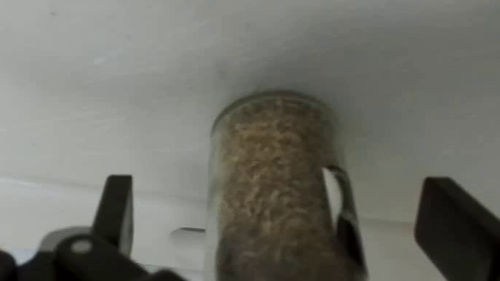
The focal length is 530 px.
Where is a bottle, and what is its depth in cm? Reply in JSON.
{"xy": [281, 202], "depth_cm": 13.5}
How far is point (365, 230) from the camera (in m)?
0.222
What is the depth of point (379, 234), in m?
0.222
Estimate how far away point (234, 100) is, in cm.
17.4
